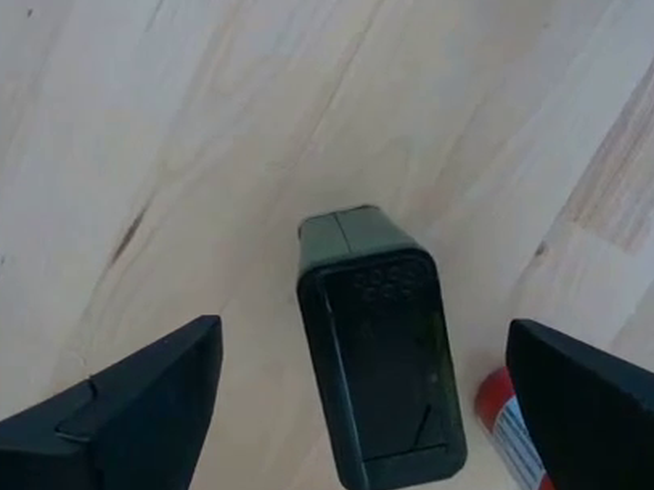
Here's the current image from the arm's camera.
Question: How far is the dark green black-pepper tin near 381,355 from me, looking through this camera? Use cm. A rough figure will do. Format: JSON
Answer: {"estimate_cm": 12}

